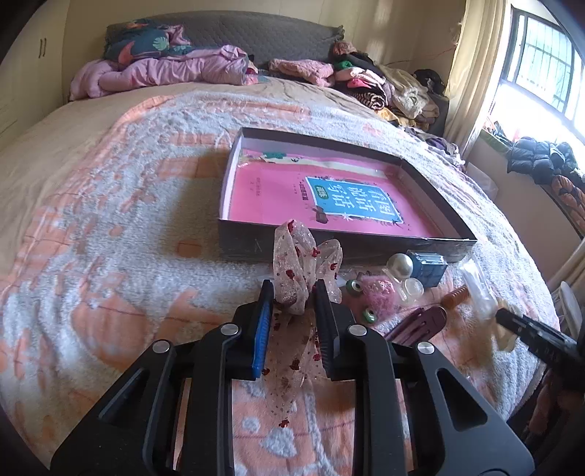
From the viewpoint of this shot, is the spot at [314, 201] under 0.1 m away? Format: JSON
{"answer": false}

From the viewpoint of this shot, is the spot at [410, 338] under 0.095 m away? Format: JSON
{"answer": false}

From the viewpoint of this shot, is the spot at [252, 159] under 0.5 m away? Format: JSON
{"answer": true}

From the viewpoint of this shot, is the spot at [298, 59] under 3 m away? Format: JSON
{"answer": true}

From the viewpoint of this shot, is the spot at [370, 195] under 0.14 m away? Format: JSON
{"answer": false}

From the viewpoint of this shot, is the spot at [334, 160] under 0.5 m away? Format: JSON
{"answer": true}

